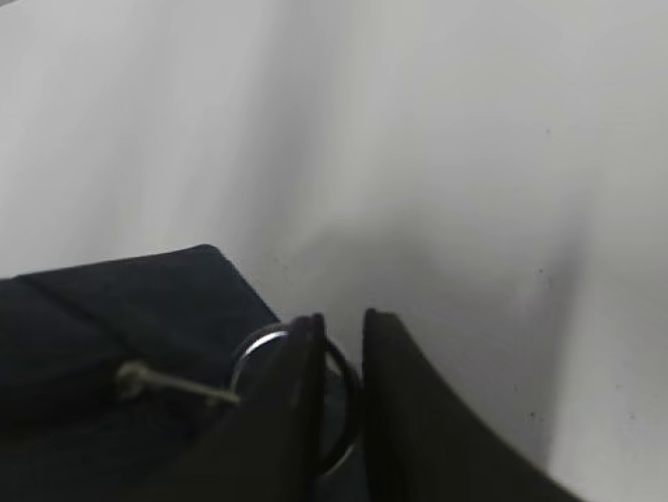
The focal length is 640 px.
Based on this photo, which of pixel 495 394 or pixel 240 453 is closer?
pixel 240 453

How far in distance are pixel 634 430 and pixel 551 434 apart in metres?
0.02

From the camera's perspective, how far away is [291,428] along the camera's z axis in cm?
8.1

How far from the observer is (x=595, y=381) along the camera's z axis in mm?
187

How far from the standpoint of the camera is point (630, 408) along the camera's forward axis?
0.18 metres

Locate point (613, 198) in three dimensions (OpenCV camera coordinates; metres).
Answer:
(0.086, -0.016, 0.194)

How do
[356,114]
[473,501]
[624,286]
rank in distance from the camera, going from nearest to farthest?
[473,501], [624,286], [356,114]

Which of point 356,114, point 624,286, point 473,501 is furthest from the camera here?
point 356,114

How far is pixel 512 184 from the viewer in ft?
0.72

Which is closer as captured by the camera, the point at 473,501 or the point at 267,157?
the point at 473,501

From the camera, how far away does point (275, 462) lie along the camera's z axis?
0.07 metres

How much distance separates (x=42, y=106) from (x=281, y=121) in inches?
11.00

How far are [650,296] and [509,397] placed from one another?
0.05 meters

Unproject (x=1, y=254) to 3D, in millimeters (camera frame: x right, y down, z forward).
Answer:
(-243, 2, 478)

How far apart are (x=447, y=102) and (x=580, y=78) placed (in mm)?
51

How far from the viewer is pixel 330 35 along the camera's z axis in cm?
30.0

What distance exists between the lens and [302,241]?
0.918ft

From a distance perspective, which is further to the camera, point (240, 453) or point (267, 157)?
point (267, 157)

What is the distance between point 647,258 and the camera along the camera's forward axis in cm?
18.4

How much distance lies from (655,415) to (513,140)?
3.88 inches

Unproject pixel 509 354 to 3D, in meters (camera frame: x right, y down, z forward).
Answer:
(0.056, 0.033, 0.206)

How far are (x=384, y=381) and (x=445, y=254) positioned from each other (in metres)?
0.14

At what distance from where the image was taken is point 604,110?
7.98 inches
